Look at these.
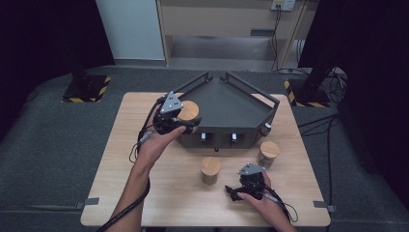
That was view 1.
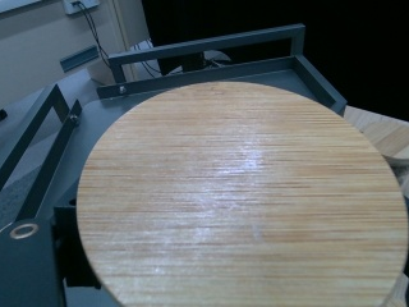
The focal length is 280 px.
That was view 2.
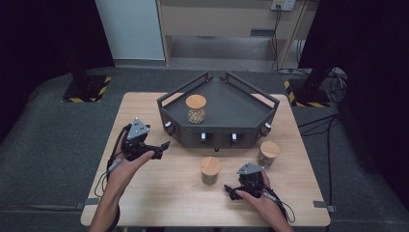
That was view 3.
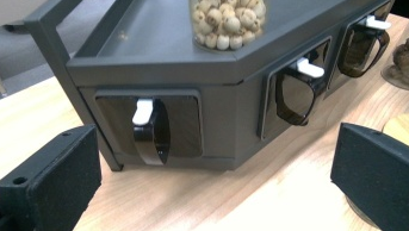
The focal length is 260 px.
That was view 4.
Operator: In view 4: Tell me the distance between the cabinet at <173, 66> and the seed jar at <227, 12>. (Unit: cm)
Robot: 5.5
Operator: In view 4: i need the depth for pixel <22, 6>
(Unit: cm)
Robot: 124.8
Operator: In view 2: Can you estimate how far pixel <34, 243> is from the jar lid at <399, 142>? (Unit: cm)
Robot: 35.5
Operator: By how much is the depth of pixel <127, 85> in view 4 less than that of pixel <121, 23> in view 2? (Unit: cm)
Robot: 145.0
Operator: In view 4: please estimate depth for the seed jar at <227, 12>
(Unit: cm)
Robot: 18.1
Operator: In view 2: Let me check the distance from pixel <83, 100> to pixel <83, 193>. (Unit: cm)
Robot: 202.9
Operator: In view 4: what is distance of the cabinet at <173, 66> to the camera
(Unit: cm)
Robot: 16.7
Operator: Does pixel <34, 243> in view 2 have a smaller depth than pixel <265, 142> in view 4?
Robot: Yes
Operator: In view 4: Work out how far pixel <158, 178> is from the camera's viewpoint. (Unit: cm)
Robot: 27.2
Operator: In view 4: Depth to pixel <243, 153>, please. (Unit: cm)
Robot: 24.6
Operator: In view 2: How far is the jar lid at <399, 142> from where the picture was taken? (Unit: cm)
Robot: 31.1
